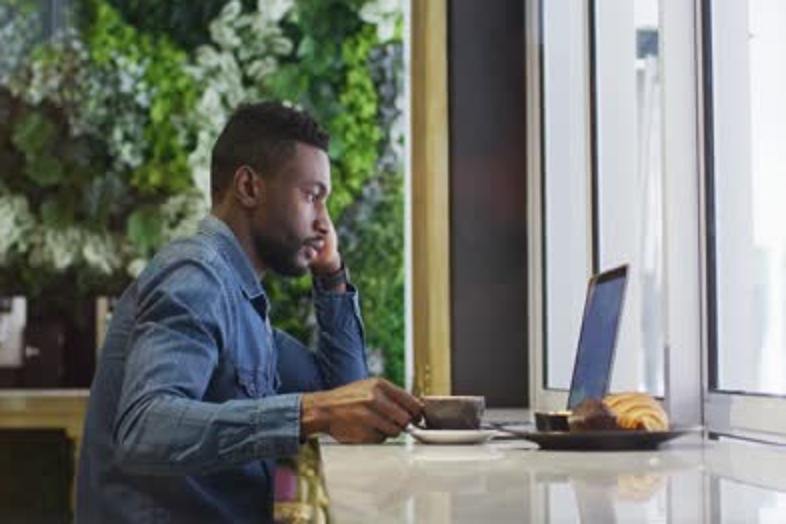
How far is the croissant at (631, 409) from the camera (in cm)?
219.5
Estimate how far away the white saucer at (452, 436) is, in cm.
217.8
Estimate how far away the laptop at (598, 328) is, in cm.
227.7
